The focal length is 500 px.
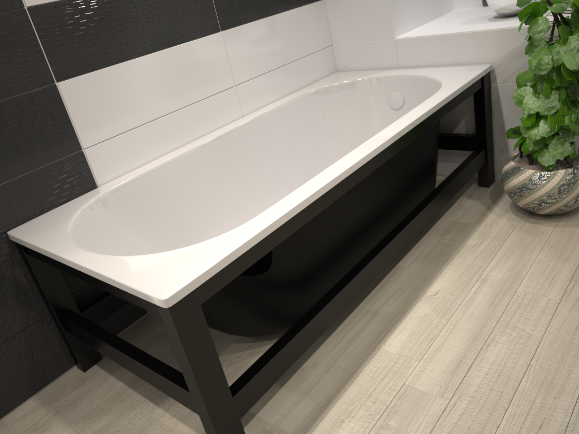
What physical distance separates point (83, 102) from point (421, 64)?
6.06 feet

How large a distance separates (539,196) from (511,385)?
1029 mm

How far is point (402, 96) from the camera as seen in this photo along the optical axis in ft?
9.39

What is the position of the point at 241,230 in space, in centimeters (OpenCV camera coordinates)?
(-14, 9, 147)

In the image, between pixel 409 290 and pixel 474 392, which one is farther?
pixel 409 290

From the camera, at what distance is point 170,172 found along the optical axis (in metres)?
2.28

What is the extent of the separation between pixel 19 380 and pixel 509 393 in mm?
1807

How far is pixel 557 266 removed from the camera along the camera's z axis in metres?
2.09

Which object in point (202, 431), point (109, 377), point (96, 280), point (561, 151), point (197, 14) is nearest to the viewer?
point (96, 280)

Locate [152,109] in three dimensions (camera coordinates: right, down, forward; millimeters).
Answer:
(-624, -413, 2280)

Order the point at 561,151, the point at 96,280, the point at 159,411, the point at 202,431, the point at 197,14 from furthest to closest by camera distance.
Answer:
the point at 197,14 > the point at 561,151 > the point at 159,411 > the point at 202,431 > the point at 96,280

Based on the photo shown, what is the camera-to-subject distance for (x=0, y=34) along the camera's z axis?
1780 millimetres

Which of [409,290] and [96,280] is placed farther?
[409,290]

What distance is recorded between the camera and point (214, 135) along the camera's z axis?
97.6 inches

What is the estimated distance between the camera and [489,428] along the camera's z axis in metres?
1.48

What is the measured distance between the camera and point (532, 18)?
7.57 ft

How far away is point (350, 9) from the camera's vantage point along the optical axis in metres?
3.02

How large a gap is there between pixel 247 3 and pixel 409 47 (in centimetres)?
95

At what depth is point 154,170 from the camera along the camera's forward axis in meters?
2.23

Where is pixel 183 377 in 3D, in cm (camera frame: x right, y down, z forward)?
(-32, 54, 152)

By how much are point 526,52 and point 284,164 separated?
1314mm

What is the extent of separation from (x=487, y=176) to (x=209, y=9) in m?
1.74

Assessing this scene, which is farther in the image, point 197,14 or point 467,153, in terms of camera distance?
point 467,153
